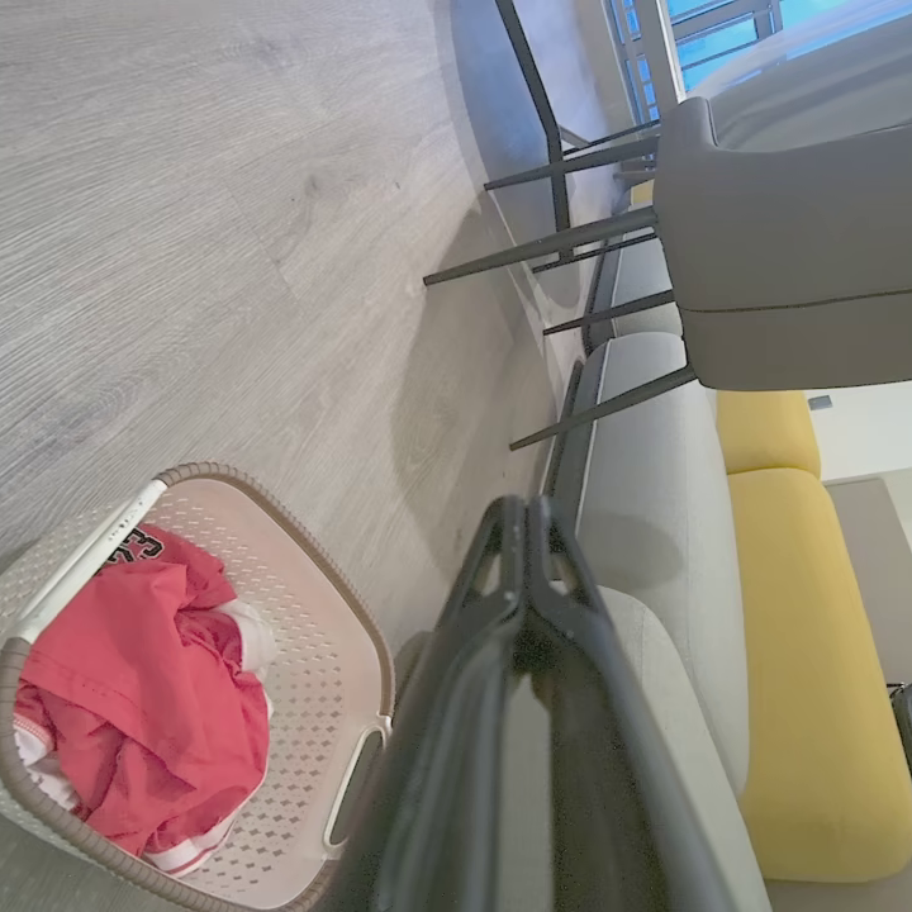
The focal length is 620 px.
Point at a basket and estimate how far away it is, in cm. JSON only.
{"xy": [326, 679], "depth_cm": 55.4}
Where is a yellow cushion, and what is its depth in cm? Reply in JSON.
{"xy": [827, 799], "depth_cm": 131.4}
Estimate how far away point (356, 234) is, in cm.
90.9
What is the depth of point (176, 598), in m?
0.448
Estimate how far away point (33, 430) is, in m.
0.455
